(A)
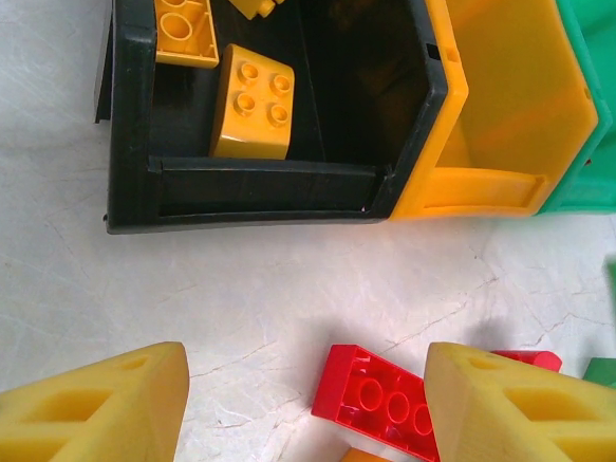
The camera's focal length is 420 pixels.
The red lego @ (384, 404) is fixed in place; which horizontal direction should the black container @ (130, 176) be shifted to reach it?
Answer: Right.
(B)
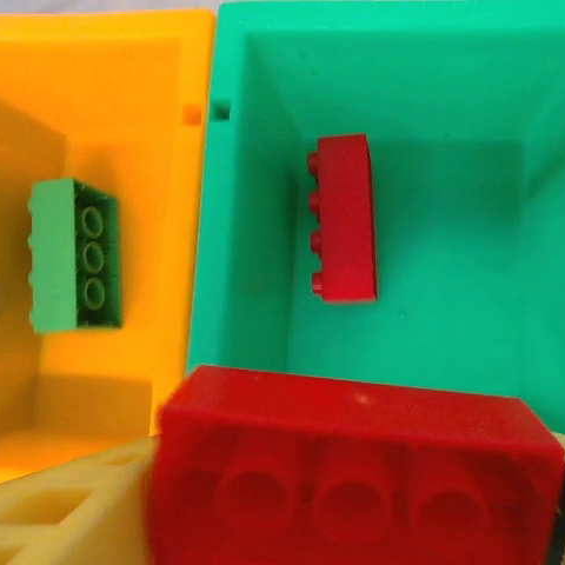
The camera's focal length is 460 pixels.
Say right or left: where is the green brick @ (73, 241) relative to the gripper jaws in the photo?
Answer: Left.
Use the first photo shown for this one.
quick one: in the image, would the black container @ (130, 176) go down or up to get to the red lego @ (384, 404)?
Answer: Down.
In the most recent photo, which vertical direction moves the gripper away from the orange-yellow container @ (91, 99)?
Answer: Down.
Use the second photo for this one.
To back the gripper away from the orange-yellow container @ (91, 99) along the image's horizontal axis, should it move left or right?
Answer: Right.
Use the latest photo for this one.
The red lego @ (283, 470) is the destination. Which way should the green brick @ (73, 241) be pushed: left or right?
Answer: Right.
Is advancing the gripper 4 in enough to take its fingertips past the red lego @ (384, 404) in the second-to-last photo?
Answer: Yes.
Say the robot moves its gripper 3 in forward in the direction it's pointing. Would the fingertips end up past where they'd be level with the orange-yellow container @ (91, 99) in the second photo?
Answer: No.
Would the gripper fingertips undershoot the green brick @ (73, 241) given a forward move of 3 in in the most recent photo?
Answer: Yes.
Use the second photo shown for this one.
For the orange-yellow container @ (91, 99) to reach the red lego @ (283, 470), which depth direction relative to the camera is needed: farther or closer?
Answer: Closer.
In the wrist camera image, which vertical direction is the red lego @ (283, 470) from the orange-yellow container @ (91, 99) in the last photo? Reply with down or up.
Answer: Down.
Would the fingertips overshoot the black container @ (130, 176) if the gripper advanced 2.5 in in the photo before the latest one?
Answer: Yes.
